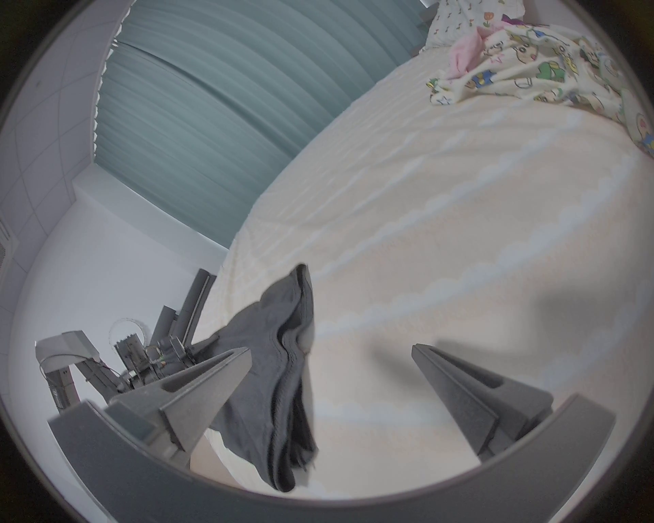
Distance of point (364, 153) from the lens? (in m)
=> 0.312 m
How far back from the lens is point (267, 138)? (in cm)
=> 126.1 cm
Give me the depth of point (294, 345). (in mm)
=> 183 mm
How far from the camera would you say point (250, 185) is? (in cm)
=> 163.1 cm
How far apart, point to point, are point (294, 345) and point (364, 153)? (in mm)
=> 350 mm
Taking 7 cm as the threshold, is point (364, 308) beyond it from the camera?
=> Yes
